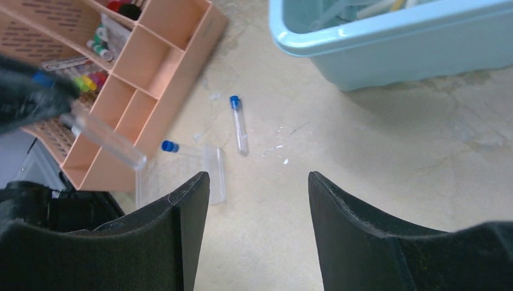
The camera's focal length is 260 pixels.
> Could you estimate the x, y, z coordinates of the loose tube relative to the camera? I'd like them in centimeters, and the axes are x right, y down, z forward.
(-3.0, -3.1, 36.9)
